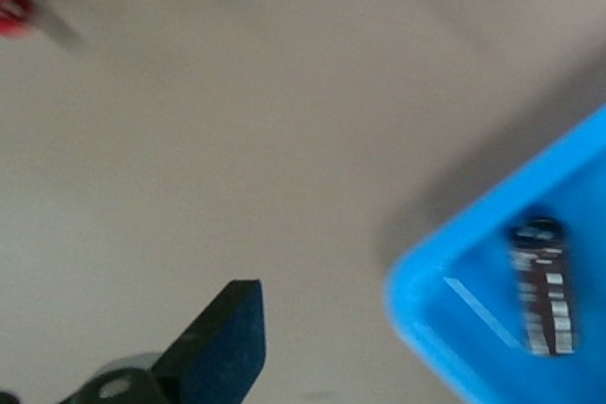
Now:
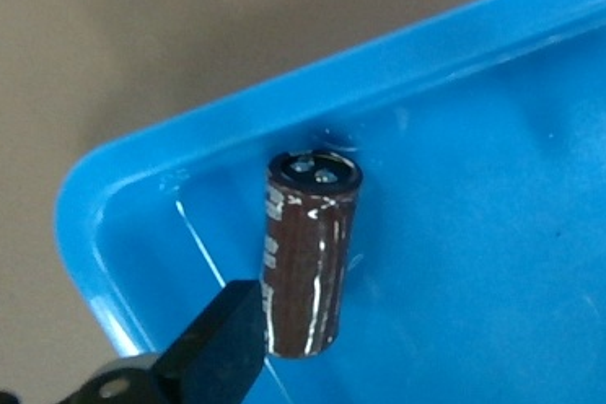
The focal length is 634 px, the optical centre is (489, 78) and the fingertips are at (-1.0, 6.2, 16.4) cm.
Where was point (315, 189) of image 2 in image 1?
[543, 245]
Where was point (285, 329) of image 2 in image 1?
[552, 339]
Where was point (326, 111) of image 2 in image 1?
[533, 196]
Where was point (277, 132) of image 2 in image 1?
[505, 218]
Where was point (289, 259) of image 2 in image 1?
[541, 293]
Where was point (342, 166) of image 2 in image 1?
[554, 225]
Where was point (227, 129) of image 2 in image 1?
[474, 224]
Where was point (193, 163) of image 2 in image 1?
[458, 251]
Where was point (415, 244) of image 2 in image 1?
out of view
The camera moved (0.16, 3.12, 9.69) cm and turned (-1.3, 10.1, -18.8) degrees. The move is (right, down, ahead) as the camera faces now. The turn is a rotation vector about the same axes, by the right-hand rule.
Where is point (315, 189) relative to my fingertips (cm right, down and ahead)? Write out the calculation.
Match in image 1: (543, 245)
Lens distortion: small
Without the rotation = (543, 245) rotated by (1.3, -10.1, 18.8) degrees = (378, 221)
Parallax in x = 378 - 315 = 63 px
Pixels from centre = 378 - 489 = -111 px
Depth = (focal length * move right - pixels from centre * move ahead) / parallax = (634 * 0.16 - (-111) * 9.69) / 63 = (101.44 - (-1075.59)) / 63 = 1177.03 / 63 = 18.7 cm
Right of the camera = (x - centre x) * depth / focal length = (315 - 489) * 18.7 / 634 = -5.1 cm
Down from the camera = (y - centre y) * depth / focal length = (189 - 78) * 18.7 / 634 = 3.3 cm
Offset = (right, down, depth) - fingertips = (-5.1, 3.3, 18.7) - (-1.0, 6.2, 16.4) = (-4.1, -2.9, 2.3) cm
Is that point where the fingertips would close? no
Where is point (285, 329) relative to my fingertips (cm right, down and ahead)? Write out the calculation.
Match in image 1: (552, 339)
Lens distortion: small
Without the rotation = (552, 339) rotated by (1.3, -10.1, 18.8) degrees = (357, 313)
Parallax in x = 357 - 285 = 72 px
Pixels from centre = 357 - 489 = -132 px
Depth = (focal length * move right - pixels from centre * move ahead) / parallax = (634 * 0.16 - (-132) * 9.69) / 72 = (101.44 - (-1279.08)) / 72 = 1380.52 / 72 = 19.2 cm
Right of the camera = (x - centre x) * depth / focal length = (285 - 489) * 19.2 / 634 = -6.2 cm
Down from the camera = (y - centre y) * depth / focal length = (329 - 78) * 19.2 / 634 = 7.6 cm
Offset = (right, down, depth) - fingertips = (-6.2, 7.6, 19.2) - (-1.0, 6.2, 16.4) = (-5.2, 1.4, 2.8) cm
Is that point where the fingertips would close? no
